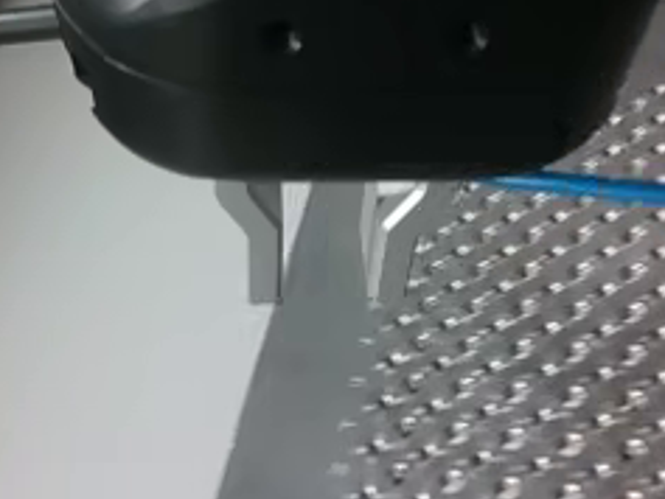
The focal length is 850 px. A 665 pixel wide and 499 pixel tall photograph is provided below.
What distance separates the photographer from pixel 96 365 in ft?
4.36

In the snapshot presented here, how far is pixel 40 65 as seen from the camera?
1.98 metres

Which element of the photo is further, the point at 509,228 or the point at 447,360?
the point at 509,228

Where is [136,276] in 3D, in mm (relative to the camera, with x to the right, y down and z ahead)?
(-335, 46, 1433)

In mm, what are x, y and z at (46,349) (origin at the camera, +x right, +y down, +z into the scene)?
(-475, 166, 1382)

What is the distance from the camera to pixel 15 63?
2.01m

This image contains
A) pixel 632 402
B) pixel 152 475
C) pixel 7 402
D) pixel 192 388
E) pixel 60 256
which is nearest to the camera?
pixel 632 402

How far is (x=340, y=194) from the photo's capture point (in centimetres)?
43.3

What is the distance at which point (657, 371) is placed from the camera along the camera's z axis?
0.33 m

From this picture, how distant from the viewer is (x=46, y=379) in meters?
1.34

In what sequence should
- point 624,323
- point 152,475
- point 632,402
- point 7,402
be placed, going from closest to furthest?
point 632,402 < point 624,323 < point 152,475 < point 7,402

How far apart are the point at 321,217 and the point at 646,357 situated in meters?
0.17

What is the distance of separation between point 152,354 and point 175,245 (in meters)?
0.23

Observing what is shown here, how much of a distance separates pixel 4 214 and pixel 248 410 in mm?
1437

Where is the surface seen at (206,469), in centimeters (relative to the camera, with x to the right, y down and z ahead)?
(-17.1, 30.0, 114.6)

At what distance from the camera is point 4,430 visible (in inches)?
50.97

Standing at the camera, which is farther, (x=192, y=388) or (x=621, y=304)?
(x=192, y=388)

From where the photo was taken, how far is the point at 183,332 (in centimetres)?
132.1

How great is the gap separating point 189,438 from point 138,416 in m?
0.10

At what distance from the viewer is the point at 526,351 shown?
34.9 cm

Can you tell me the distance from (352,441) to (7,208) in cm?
148.8

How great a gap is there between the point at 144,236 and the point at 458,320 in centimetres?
119.4
